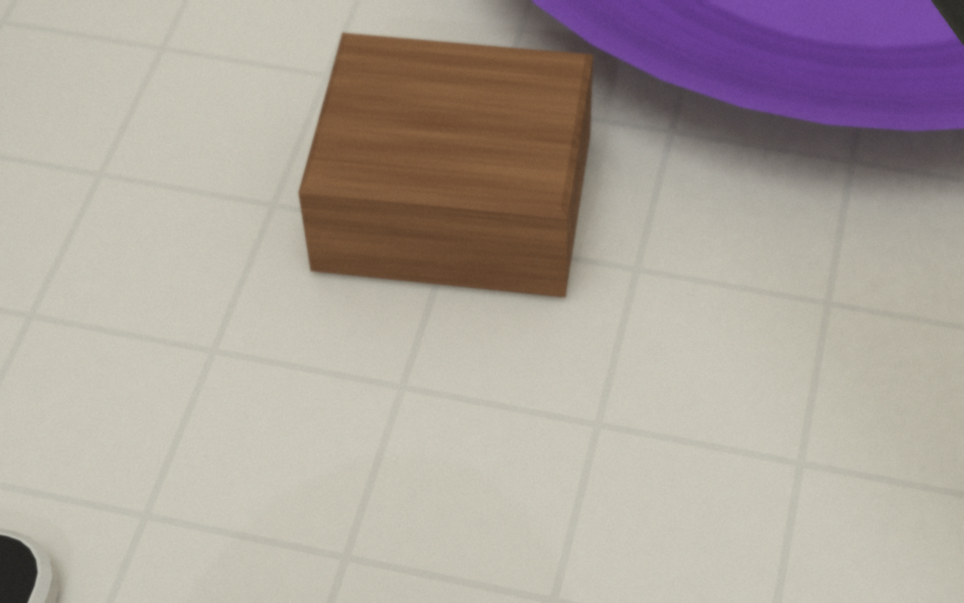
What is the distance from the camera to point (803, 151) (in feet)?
1.22

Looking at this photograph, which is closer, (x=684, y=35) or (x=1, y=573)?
(x=1, y=573)

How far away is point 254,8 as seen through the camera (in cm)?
39.9

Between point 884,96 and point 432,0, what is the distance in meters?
0.10

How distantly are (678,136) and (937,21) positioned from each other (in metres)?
0.06

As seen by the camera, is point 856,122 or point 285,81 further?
point 285,81

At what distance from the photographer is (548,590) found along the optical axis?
1.024ft

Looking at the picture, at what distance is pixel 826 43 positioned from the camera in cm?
38.2

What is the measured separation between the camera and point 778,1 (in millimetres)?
391

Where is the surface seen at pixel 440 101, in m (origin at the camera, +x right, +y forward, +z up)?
(-0.008, 0.346, 0.037)

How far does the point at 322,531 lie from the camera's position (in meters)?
0.32

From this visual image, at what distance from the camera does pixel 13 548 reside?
0.31 metres

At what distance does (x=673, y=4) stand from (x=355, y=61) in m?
0.07

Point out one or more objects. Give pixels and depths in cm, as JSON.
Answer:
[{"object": "block", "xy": [449, 164], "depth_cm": 33.7}]

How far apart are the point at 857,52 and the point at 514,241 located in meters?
0.09

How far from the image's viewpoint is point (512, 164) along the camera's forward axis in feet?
1.10

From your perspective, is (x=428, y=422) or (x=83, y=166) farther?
(x=83, y=166)

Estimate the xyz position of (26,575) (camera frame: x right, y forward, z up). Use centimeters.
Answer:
(-7.5, 30.7, -4.5)
